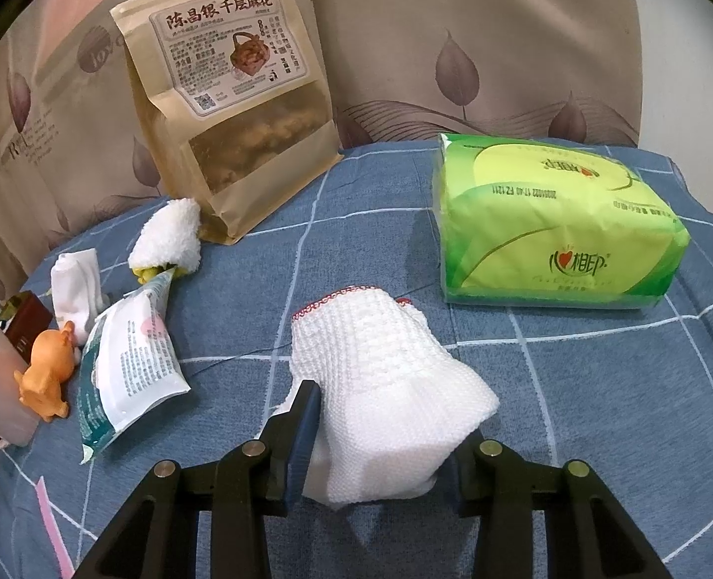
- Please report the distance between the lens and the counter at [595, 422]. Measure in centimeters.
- 9.3 centimeters
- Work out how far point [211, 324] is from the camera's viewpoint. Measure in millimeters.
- 176 millimeters
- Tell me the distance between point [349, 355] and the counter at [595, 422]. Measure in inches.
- 4.4 inches
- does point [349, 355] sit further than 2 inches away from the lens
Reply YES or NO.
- YES
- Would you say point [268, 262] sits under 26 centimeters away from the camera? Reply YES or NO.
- YES
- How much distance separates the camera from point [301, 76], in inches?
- 9.5 inches
